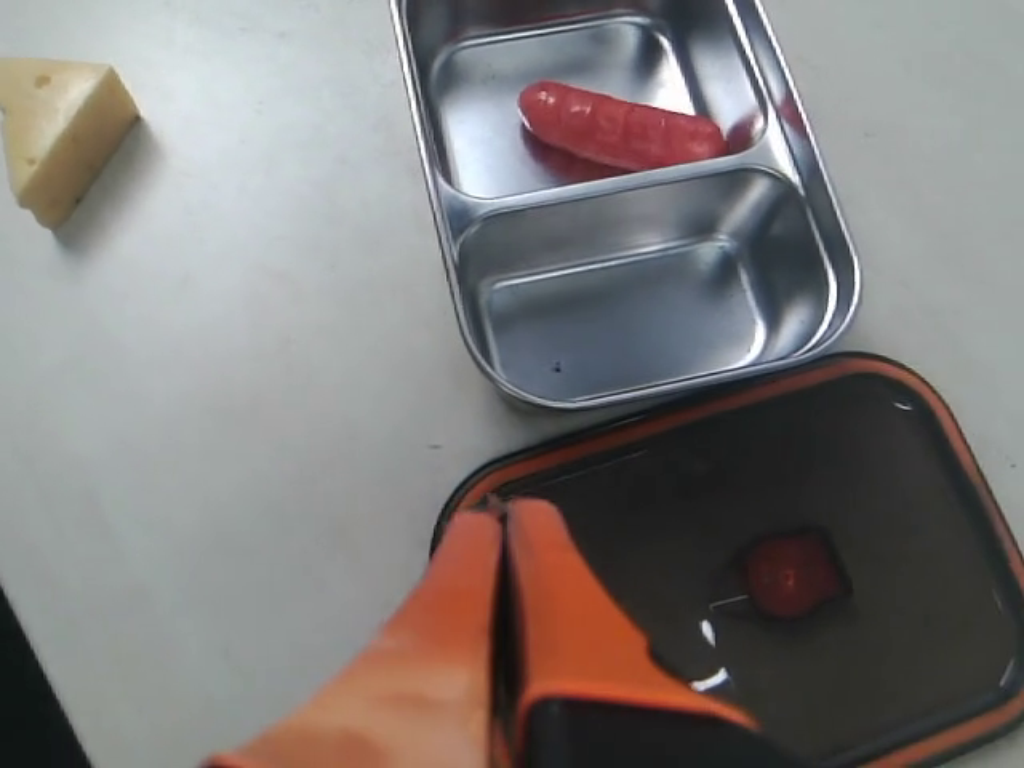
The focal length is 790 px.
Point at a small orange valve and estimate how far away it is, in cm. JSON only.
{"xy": [791, 576], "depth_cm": 31.1}
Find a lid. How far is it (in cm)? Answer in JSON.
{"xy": [896, 480], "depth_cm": 33.2}
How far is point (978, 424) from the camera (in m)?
0.345
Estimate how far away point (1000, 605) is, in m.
0.317
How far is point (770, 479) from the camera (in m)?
0.330
